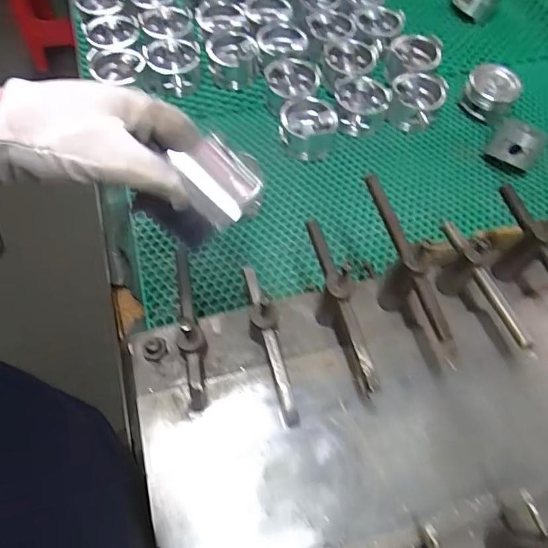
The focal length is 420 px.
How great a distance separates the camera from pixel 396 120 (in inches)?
25.63

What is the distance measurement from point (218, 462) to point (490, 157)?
22.20 inches

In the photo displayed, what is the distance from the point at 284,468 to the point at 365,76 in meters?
0.573

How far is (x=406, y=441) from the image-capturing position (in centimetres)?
32.2

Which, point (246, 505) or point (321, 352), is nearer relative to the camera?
point (246, 505)

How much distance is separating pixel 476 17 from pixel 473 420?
80.2 cm

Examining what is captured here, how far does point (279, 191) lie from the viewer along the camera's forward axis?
593mm

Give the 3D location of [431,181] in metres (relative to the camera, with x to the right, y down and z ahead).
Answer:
(0.231, -0.137, 0.622)

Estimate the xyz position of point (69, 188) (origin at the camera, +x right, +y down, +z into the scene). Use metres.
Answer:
(-0.270, -0.112, 0.560)

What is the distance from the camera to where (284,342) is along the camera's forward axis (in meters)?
0.372

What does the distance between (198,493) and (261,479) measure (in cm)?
4.5

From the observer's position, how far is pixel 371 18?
0.743 m

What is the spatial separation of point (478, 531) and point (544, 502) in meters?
0.058

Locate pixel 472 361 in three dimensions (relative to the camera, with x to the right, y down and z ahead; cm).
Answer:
(16.9, 7.4, 36.1)

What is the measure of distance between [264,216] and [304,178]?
9.2 cm

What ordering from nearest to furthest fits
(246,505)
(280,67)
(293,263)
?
(246,505)
(293,263)
(280,67)

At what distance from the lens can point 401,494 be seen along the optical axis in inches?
12.02

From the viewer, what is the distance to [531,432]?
336 millimetres

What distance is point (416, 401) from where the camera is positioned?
0.335m

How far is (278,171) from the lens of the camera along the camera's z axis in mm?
616

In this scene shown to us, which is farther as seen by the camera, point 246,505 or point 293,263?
point 293,263

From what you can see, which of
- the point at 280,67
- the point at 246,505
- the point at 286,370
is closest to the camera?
the point at 246,505

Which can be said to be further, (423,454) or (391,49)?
(391,49)
